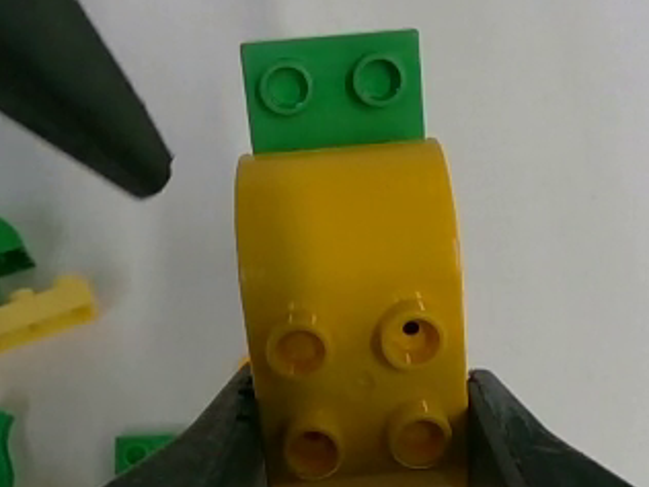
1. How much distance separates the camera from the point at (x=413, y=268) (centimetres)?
11.7 centimeters
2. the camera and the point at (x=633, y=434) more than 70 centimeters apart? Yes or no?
No
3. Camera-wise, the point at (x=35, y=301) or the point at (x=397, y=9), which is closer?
The point at (x=35, y=301)
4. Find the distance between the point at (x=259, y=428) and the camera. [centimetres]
12.0 centimeters
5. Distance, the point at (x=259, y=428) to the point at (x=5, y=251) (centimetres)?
20.9 centimeters
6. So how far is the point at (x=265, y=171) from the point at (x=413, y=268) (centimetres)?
2.8 centimeters
